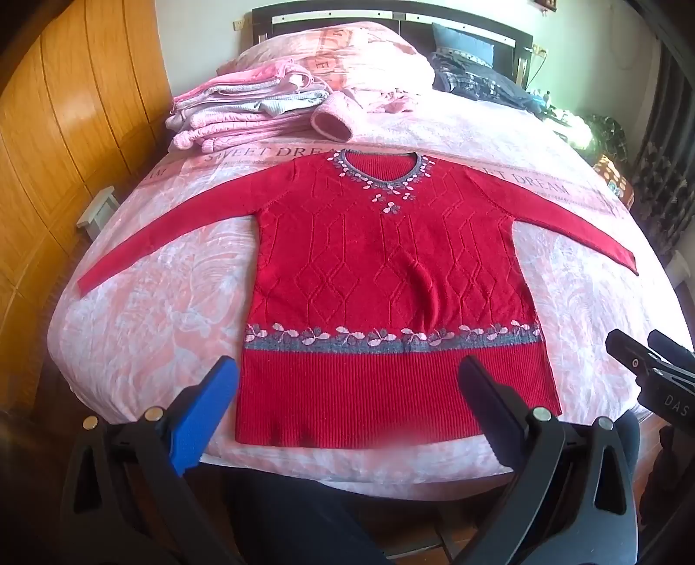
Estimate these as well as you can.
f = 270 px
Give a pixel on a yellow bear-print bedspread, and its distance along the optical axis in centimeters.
I don't see the yellow bear-print bedspread anywhere in the frame.
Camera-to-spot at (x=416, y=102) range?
~77.7 centimetres
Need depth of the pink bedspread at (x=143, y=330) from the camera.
~30.4 centimetres
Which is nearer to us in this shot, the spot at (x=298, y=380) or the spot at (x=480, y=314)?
the spot at (x=298, y=380)
